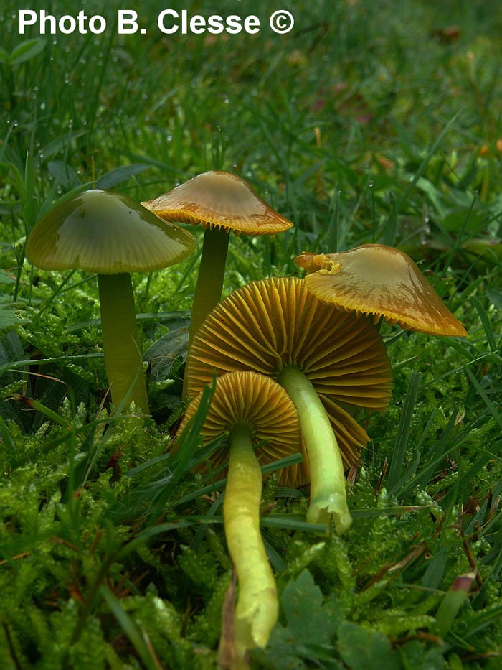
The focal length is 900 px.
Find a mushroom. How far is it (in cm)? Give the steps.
Pixel: (242, 488)
Edges: (247, 372), (247, 665)
Span in pixels = 665 - 372 = 293 px
Real span ~ 4.9 cm
Distance = focal length * real span / span in pixels = 900 * 4.9 / 293 = 15.1 cm
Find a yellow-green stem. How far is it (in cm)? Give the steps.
Pixel: (249, 547)
Edges: (238, 424), (244, 666)
Span in pixels = sqrt((244 - 238)**2 + (666 - 424)**2) = 242 px
Real span ~ 3.6 cm
Distance = focal length * real span / span in pixels = 900 * 3.6 / 242 = 13.4 cm
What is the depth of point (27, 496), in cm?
14.0
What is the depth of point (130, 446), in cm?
15.9
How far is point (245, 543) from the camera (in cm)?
13.5
